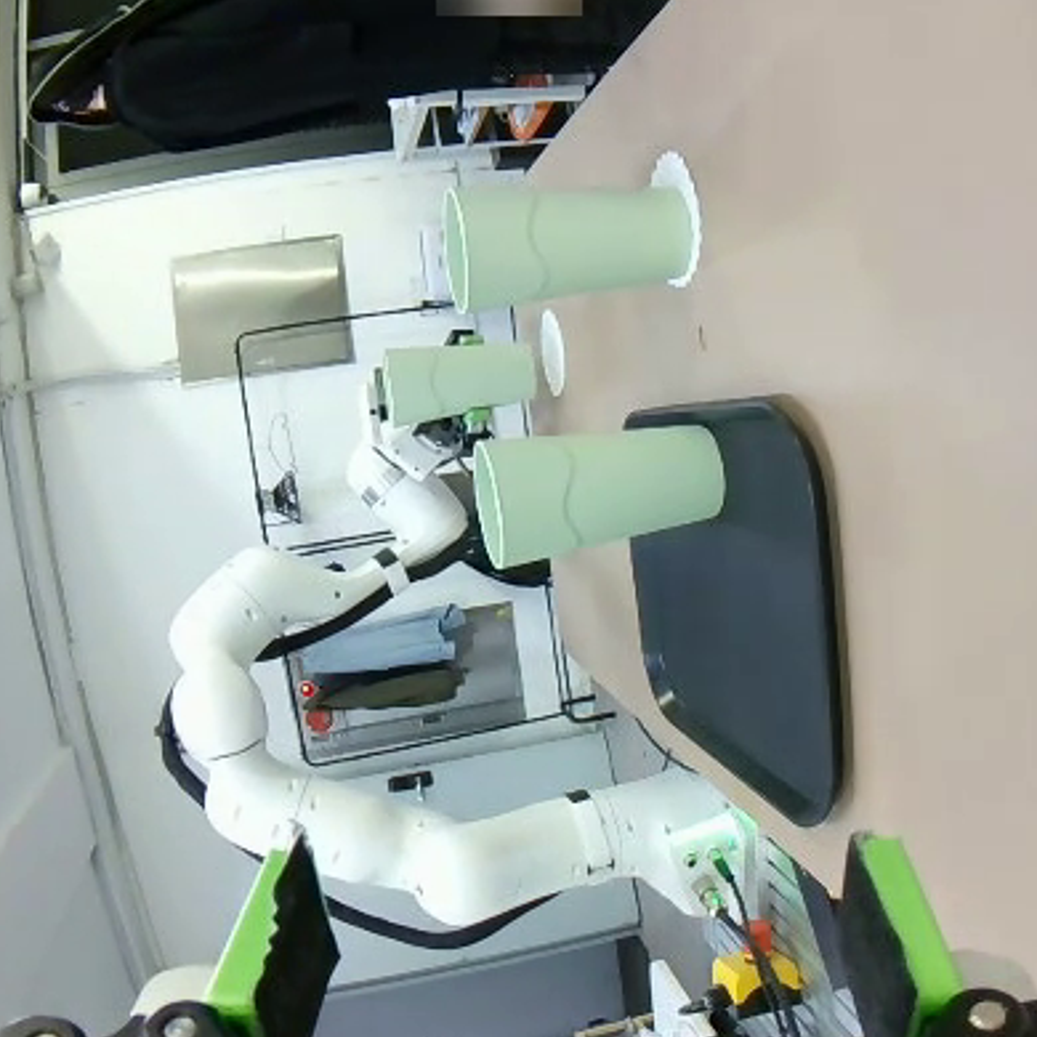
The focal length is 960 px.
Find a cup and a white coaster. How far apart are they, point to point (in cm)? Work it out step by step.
Cup: pixel (554, 495), depth ≈ 60.4 cm
White coaster: pixel (668, 171), depth ≈ 63.0 cm
Difference in the image plane ≈ 24.9 cm
Depth difference = 63.0 - 60.4 = 2.6 cm
Straight-line distance = √(difference in the image plane² + depth difference²) = √(24.9² + 2.6²) = 25.0 cm
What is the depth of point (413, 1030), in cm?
498.1
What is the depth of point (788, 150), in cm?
47.5
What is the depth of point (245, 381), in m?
4.069
